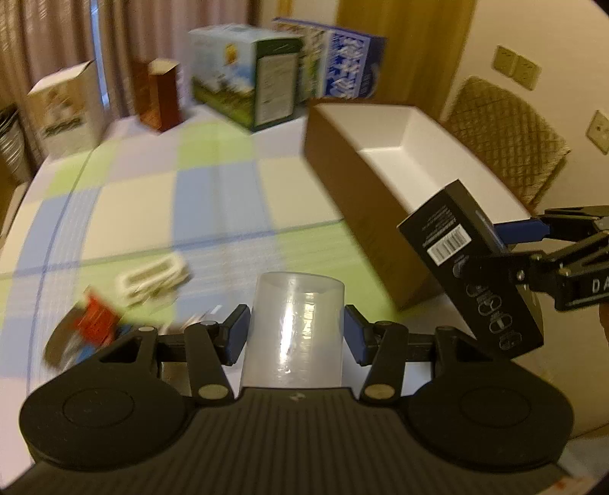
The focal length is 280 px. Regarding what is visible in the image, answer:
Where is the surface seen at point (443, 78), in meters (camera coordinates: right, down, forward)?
(0.509, -0.571, 0.777)

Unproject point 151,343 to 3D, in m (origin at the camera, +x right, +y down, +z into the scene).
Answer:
(-0.048, 0.033, 0.080)

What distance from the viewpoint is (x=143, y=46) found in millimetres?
972

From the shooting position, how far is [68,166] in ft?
1.44

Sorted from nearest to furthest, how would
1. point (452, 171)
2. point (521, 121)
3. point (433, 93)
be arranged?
point (452, 171), point (521, 121), point (433, 93)

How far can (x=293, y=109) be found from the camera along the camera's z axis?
0.59m

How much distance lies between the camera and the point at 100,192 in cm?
40.4

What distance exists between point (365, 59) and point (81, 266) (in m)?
0.63

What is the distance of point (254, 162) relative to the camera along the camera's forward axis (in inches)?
19.27

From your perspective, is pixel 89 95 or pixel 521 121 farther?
pixel 521 121

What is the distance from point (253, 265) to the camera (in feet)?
1.15

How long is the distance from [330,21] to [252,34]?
26.5 cm

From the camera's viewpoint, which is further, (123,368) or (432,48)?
(432,48)

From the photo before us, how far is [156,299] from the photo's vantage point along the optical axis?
0.30 meters

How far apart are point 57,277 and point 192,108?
0.51 metres

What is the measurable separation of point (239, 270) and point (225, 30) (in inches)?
20.62

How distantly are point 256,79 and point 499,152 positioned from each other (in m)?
0.70

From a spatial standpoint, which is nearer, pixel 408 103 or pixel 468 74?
pixel 408 103

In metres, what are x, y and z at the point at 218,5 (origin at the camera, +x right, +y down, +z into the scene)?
(-0.384, -1.151, 0.980)

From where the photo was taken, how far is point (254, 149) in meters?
0.52

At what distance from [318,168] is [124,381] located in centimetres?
43.7

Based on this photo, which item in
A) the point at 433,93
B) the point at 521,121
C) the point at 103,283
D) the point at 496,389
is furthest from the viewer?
the point at 433,93

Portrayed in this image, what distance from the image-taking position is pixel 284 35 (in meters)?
0.46
